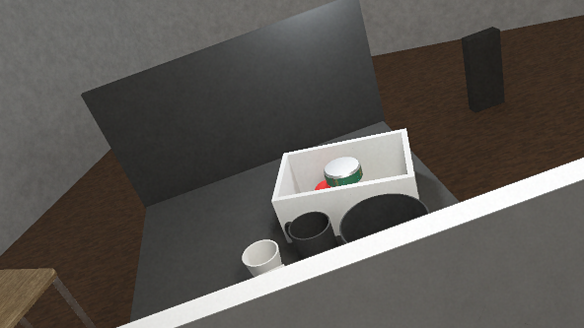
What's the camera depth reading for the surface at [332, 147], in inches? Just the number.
45
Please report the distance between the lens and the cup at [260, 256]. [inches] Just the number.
39
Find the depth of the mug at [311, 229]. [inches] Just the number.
41
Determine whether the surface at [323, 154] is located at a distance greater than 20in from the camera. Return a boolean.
true
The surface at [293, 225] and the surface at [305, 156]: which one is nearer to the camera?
surface at [293, 225]
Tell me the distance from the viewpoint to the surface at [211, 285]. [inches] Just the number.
41
